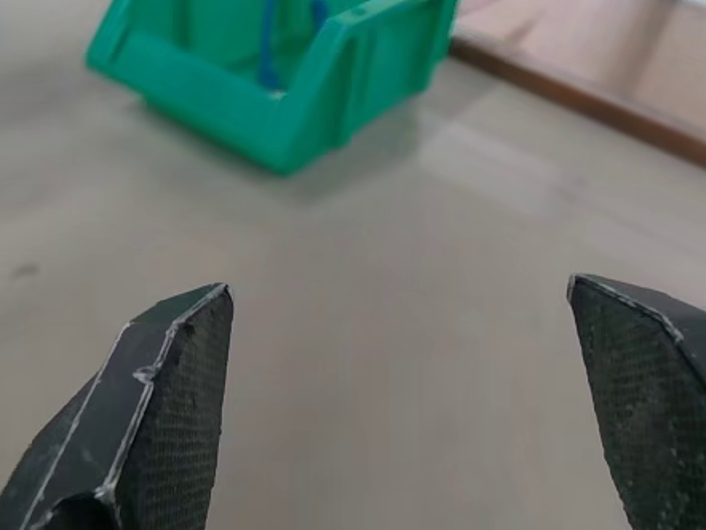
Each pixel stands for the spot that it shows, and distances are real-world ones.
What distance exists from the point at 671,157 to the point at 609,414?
31.9 centimetres

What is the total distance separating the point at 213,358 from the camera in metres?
0.092

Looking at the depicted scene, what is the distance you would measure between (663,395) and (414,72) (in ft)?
0.960

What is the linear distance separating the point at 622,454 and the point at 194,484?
0.057 metres

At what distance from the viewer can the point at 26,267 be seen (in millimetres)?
223

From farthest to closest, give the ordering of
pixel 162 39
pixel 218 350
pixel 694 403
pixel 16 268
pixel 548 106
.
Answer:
pixel 548 106 → pixel 162 39 → pixel 16 268 → pixel 218 350 → pixel 694 403

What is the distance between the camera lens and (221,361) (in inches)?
3.81

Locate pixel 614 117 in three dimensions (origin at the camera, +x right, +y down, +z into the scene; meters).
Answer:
(0.157, -0.089, 0.376)

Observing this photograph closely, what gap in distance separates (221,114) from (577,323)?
0.707ft

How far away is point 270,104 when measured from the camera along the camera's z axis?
27.1 centimetres

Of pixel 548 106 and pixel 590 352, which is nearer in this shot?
pixel 590 352

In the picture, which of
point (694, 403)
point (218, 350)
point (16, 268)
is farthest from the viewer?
point (16, 268)

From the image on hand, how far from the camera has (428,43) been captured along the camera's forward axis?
1.076 ft

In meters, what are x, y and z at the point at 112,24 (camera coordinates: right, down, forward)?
(-0.109, -0.109, 0.278)

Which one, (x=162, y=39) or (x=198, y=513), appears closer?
(x=198, y=513)

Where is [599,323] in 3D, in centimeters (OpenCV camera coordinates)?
(3.7, 0.9, 9.5)

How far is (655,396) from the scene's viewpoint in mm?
77

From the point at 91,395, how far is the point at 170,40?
272 millimetres

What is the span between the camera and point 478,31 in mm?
433

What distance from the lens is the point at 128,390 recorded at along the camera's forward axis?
0.223ft

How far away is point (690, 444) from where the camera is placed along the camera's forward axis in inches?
2.75

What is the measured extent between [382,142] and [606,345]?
0.799 ft

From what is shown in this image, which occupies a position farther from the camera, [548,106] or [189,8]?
[548,106]
